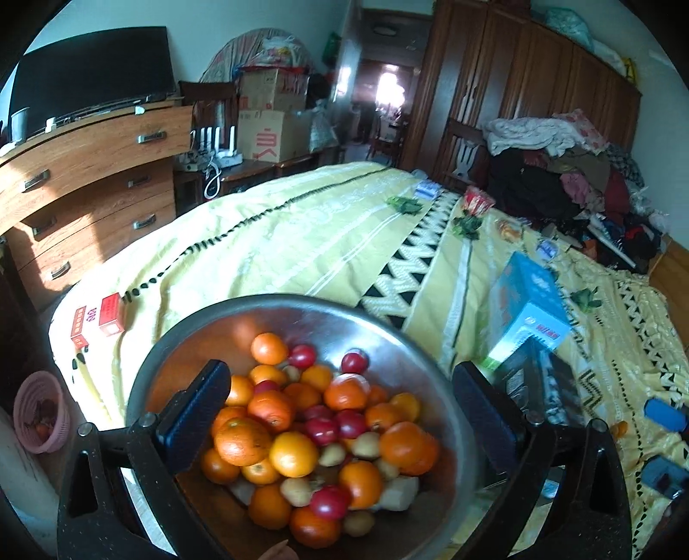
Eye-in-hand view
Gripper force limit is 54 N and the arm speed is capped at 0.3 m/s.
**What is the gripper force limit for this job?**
54 N

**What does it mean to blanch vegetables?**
Boil briefly, then cool in ice water

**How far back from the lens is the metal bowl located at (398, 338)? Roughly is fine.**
Close to 288 millimeters.

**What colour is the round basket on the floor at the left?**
Pink

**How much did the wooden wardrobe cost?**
I can't tell the wardrobe's price from a photo.

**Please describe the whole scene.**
A large metal bowl full of orange, red and brownish round items sits in front of the gripper, on a bed with a yellow patterned cover. Small boxes and other items are scattered over the bed. Behind it are a wooden desk with a dark screen, stacked cardboard boxes, a pile of clothes and a tall wooden wardrobe.

